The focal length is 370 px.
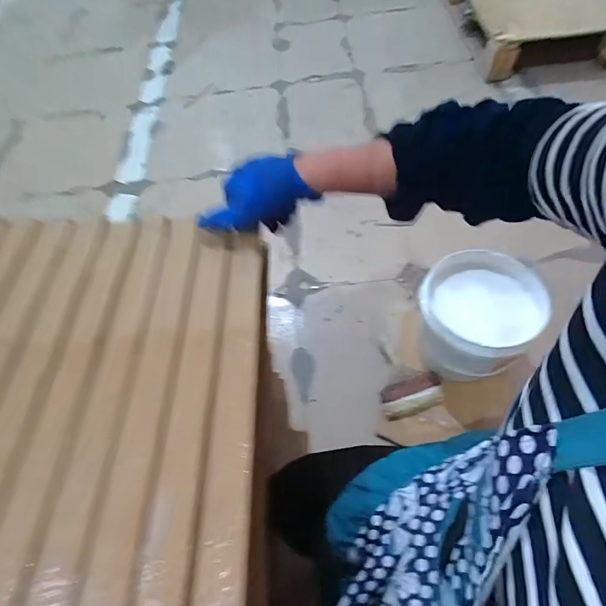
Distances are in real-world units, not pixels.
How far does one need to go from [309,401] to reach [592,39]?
1.509 metres

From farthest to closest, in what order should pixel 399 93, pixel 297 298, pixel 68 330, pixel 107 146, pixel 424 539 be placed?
pixel 107 146 > pixel 399 93 > pixel 297 298 > pixel 424 539 > pixel 68 330

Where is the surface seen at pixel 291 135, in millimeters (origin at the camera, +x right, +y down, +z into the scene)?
(-40, -604, 1337)

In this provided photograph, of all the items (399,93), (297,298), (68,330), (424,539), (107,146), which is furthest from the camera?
(107,146)

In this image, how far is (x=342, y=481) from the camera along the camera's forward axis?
23.26 inches

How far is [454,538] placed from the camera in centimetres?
39.3

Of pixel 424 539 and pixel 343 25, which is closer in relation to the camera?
pixel 424 539

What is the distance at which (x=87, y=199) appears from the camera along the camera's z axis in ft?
3.941

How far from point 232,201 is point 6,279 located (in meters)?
0.253

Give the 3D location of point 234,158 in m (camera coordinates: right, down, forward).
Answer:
(-0.247, -0.525, 1.349)

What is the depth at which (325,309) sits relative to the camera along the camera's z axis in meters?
0.922

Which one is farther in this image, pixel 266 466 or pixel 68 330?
pixel 266 466

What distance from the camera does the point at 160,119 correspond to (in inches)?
51.65

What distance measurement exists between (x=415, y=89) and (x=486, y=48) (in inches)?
9.70

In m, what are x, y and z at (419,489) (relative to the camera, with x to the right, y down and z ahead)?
(0.149, 0.239, 0.477)

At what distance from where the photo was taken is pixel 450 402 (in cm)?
76.4

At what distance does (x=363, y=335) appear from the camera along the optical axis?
2.979 ft

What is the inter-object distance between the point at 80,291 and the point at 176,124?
1.135 meters

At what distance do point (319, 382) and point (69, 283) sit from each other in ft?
1.890

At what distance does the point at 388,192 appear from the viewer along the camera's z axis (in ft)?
1.294

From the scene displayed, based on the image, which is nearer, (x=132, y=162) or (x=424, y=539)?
(x=424, y=539)

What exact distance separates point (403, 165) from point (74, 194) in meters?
1.178

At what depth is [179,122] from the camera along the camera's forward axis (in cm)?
132.9
